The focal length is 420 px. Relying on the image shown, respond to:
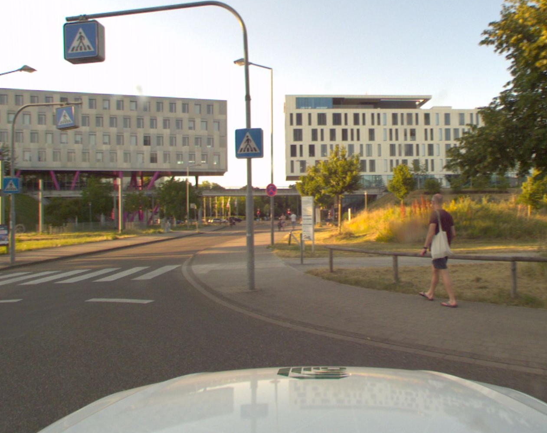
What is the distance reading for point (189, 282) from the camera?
10481 millimetres

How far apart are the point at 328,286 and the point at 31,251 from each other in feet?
64.9

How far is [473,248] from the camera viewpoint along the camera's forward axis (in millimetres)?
16602

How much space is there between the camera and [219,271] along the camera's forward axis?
40.6 ft

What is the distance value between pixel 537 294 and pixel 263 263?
810 centimetres

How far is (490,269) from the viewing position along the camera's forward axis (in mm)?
10297

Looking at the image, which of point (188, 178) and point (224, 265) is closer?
point (224, 265)

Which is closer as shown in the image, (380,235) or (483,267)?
(483,267)

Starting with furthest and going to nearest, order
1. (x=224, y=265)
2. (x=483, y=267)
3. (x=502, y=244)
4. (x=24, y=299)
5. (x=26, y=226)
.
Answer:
(x=26, y=226) > (x=502, y=244) > (x=224, y=265) > (x=483, y=267) > (x=24, y=299)

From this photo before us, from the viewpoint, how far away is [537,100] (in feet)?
27.1

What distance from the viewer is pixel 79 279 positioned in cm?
1236

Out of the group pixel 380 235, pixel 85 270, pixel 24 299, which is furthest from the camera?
pixel 380 235

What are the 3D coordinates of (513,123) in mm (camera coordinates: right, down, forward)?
(5074, -1938, 8437)

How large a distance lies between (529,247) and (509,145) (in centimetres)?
939

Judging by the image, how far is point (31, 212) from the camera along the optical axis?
71952 mm

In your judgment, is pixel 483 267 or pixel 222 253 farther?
pixel 222 253

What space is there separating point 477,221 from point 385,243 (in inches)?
181

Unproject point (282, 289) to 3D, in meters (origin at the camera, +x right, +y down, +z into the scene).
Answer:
(0.23, 1.51, 8.99)

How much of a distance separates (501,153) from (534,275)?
2575 millimetres

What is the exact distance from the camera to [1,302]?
9.27 meters

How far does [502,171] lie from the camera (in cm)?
800

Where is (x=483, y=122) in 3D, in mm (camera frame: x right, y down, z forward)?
(4509, -1981, 8589)

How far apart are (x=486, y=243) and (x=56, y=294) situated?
53.3 ft
